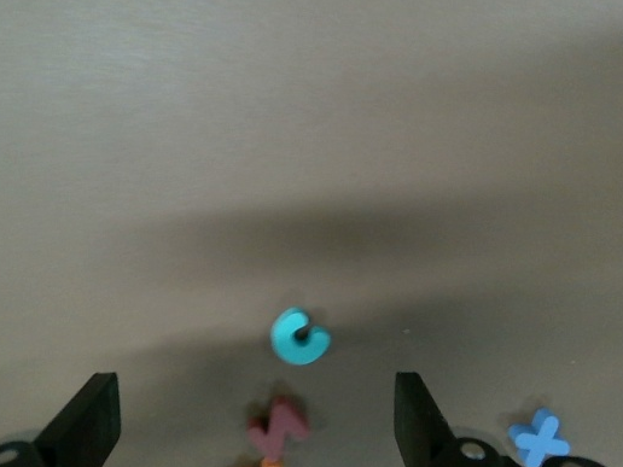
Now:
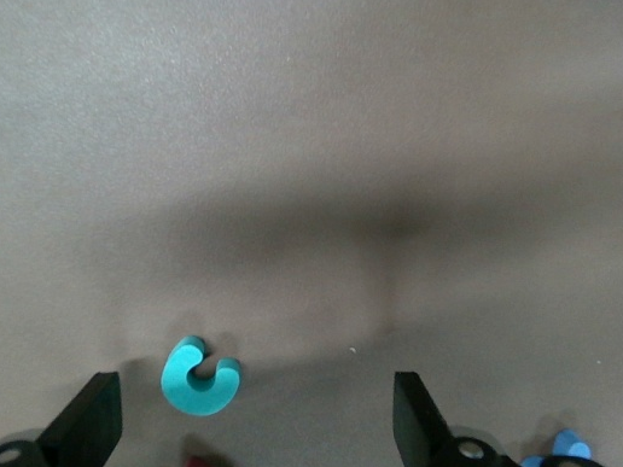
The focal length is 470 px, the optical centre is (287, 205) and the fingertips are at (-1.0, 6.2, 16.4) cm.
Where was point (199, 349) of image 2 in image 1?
[305, 316]
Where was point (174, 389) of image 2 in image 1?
[280, 343]
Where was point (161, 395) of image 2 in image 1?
[267, 347]
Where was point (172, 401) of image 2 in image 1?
[277, 351]
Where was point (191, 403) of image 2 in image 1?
[290, 354]
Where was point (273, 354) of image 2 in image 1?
[358, 324]
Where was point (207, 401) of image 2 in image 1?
[302, 354]
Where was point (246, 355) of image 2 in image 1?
[336, 324]
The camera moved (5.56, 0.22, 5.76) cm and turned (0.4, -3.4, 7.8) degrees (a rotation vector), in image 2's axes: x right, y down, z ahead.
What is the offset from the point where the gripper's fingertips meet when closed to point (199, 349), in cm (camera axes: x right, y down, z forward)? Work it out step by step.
In image 1: (305, 316)
Lens distortion: small
With the camera's turn undone = (305, 316) rotated by (-0.4, 3.4, -7.8) degrees = (348, 315)
Parallax in x = 348 - 199 = 149 px
Pixels from centre = 348 - 287 = 61 px
Depth = (focal length · move right - pixels from centre · move ahead) / parallax = (470 · 5.56 - 61 · 5.76) / 149 = (2613.2 - 351.36) / 149 = 2261.84 / 149 = 15.2 cm
Right of the camera = (x - centre x) · depth / focal length = (199 - 287) · 15.2 / 470 = -2.8 cm
Down from the camera = (y - centre y) · depth / focal length = (349 - 205) · 15.2 / 470 = 4.7 cm
Offset = (right, down, depth) - fingertips = (-2.8, 4.7, 15.2) - (-1.0, 6.2, 16.4) = (-1.8, -1.5, -1.2) cm
If I closed now, would that point be between the fingertips? maybe
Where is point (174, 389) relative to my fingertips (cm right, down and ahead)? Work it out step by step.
In image 1: (280, 343)
Lens distortion: small
With the camera's turn undone = (280, 343) rotated by (-0.4, 3.4, -7.8) degrees = (327, 345)
Parallax in x = 327 - 174 = 153 px
Pixels from centre = 327 - 287 = 40 px
Depth = (focal length · move right - pixels from centre · move ahead) / parallax = (470 · 5.56 - 40 · 5.76) / 153 = (2613.2 - 230.4) / 153 = 2382.8 / 153 = 15.6 cm
Right of the camera = (x - centre x) · depth / focal length = (174 - 287) · 15.6 / 470 = -3.8 cm
Down from the camera = (y - centre y) · depth / focal length = (389 - 205) · 15.6 / 470 = 6.1 cm
Offset = (right, down, depth) - fingertips = (-3.8, 6.1, 15.6) - (-1.0, 6.2, 16.4) = (-2.8, -0.1, -0.8) cm
If I closed now, would that point be between the fingertips? maybe
